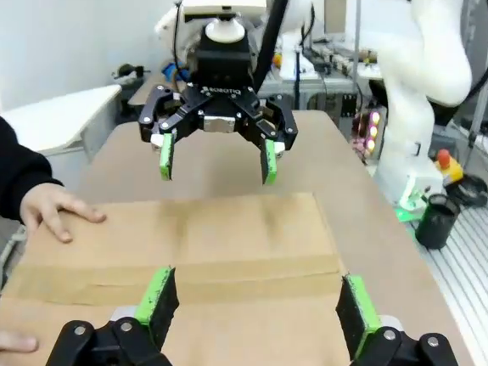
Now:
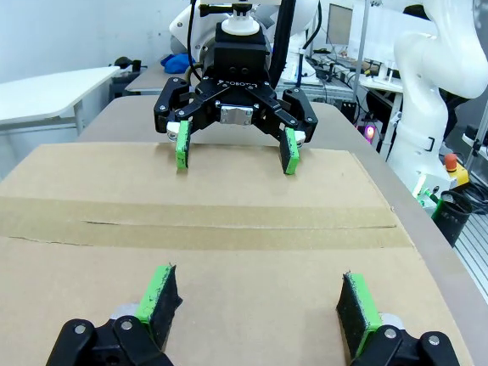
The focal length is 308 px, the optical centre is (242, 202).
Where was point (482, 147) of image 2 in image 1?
[478, 137]
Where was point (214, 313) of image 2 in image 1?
[187, 357]
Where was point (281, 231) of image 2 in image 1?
[241, 288]
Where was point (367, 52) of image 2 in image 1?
[364, 41]
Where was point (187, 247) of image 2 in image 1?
hidden
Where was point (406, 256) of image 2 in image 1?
hidden
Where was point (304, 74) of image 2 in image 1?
[302, 70]
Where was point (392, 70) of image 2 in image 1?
hidden
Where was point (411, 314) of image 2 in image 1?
[329, 357]
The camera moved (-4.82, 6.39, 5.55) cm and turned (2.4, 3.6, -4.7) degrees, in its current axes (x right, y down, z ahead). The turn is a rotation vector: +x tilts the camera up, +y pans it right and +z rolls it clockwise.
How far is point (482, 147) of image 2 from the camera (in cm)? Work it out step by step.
Match in image 1: (478, 137)
Lens distortion: too large to triangulate
Estimated depth ≈ 76.8 cm
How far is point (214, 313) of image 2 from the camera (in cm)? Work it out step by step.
Match in image 1: (187, 357)
Lens distortion: too large to triangulate
Estimated depth ≈ 13.8 cm
